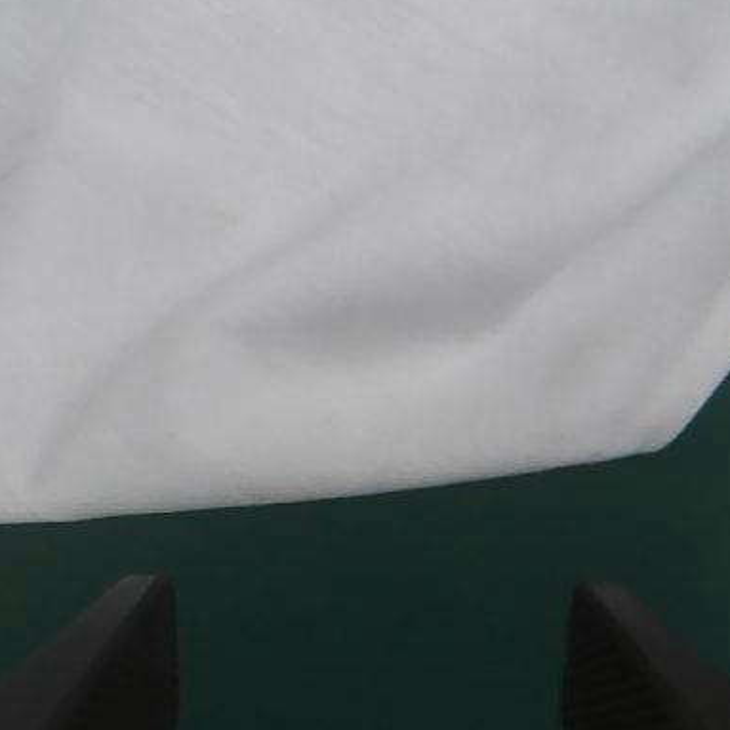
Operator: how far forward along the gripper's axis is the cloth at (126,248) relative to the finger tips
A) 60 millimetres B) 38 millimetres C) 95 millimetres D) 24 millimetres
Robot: C
